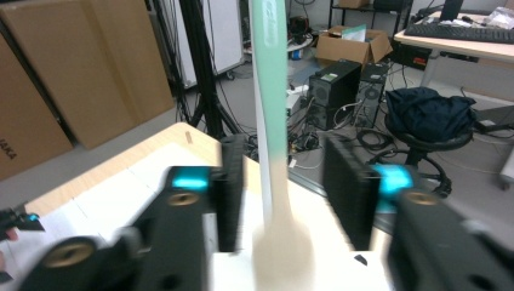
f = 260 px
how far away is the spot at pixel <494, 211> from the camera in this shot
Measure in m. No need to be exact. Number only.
1.3
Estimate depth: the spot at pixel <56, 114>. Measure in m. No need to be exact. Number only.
1.8
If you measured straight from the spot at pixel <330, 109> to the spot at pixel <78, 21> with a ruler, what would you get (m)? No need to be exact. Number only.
1.6
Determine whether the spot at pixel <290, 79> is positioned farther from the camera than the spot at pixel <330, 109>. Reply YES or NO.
YES
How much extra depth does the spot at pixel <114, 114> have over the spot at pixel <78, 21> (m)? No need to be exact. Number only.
0.4
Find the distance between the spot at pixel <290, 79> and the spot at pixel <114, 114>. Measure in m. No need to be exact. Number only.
1.5
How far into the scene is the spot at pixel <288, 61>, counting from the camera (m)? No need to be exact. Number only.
2.8
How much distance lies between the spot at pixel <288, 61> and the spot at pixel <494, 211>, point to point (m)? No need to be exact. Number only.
2.1
